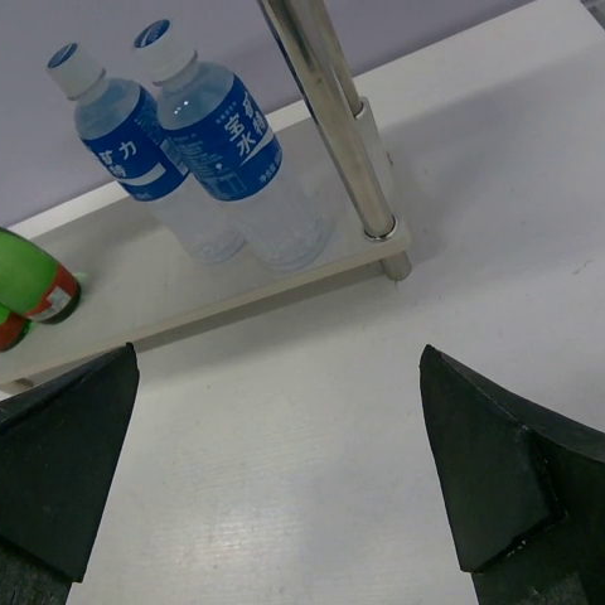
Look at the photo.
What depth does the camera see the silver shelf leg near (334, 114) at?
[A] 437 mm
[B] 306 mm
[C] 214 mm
B
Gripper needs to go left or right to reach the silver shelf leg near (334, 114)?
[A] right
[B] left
A
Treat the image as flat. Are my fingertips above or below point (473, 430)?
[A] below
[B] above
B
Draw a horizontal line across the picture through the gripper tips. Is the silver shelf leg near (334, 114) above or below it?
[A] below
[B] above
B
